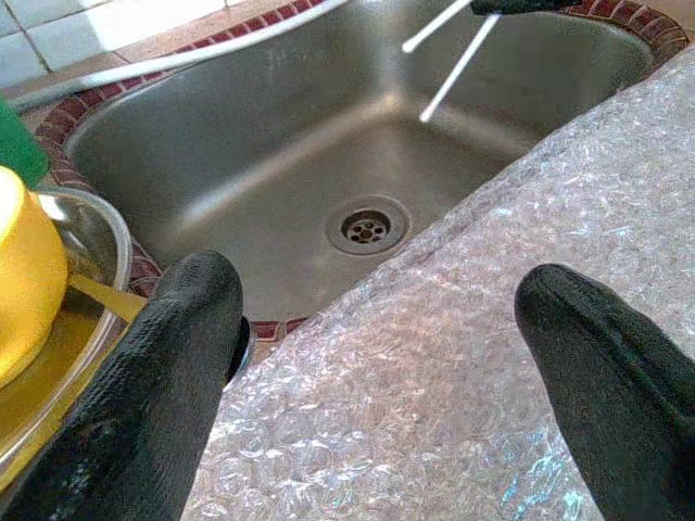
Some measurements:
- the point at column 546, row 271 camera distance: 0.093m
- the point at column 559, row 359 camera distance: 0.085m
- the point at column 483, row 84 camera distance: 0.478m
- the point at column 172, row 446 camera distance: 0.067m
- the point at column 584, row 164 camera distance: 0.194m
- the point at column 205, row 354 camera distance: 0.079m
